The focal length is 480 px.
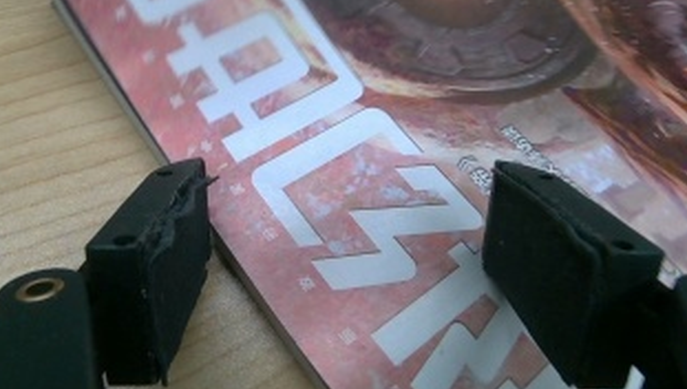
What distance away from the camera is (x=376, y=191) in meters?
0.102

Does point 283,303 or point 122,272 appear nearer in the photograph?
point 122,272

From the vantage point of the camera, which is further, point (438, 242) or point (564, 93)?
point (564, 93)

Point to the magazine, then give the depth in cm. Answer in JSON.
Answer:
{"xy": [409, 124], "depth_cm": 11.5}

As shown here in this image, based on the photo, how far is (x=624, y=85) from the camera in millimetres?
136

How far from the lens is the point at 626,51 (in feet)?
0.462

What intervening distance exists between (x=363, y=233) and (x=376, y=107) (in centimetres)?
3.5

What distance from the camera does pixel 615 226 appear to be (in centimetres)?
7.2

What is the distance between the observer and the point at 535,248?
0.081m

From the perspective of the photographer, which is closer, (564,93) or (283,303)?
(283,303)

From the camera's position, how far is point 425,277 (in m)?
0.093

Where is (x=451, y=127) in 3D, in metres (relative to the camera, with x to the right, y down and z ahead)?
(0.026, -0.016, 0.117)

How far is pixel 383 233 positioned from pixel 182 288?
1.60 inches

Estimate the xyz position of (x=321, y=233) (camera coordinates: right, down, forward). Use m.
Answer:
(-0.004, 0.007, 0.094)

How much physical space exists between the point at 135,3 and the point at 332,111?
0.066 meters

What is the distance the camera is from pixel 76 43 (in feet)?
0.427

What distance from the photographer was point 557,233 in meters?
0.075

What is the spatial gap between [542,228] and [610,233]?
0.011m
